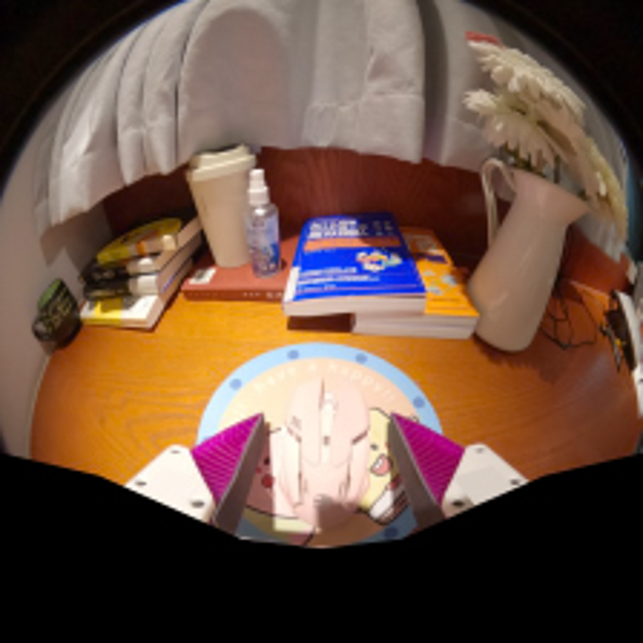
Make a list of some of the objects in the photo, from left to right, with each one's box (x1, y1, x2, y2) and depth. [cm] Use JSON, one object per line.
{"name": "yellow book", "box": [95, 215, 201, 264], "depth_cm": 27.9}
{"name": "red book", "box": [181, 238, 299, 301], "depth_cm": 31.4}
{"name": "beige coffee cup", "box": [187, 146, 255, 267], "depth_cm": 23.7}
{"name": "round mouse pad", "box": [198, 342, 442, 545], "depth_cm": 23.5}
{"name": "clear spray bottle", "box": [247, 169, 281, 278], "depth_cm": 26.0}
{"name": "pink computer mouse", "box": [278, 379, 370, 531], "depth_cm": 13.1}
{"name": "blue book", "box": [281, 212, 425, 316], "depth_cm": 28.7}
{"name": "orange book", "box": [402, 227, 479, 319], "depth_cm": 27.2}

